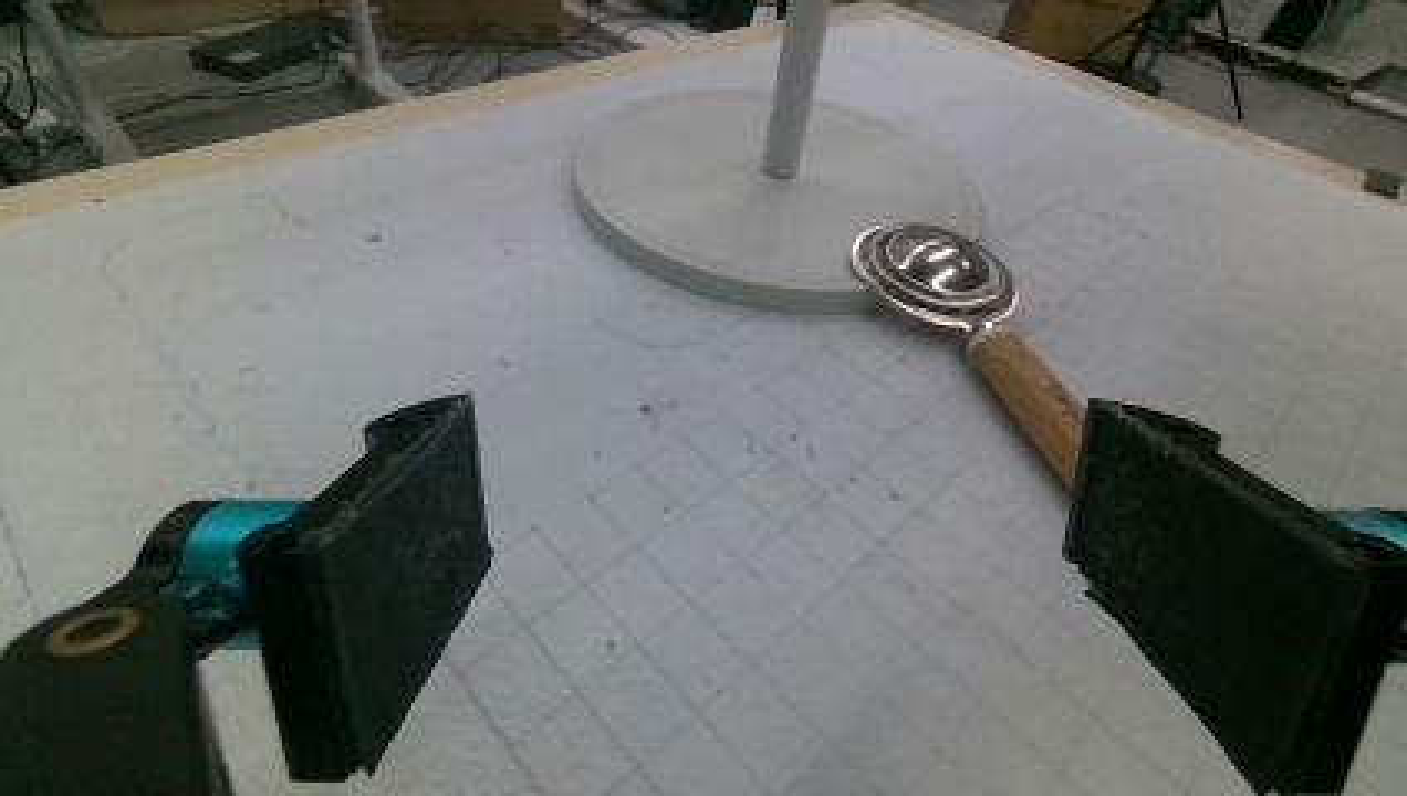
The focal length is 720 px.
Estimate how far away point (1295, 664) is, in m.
0.062
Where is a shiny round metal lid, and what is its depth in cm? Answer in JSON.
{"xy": [920, 263], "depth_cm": 31.1}
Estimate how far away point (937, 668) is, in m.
0.196
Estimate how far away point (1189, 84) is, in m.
2.468
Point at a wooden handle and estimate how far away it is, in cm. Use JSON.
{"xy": [1043, 406], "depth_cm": 25.2}
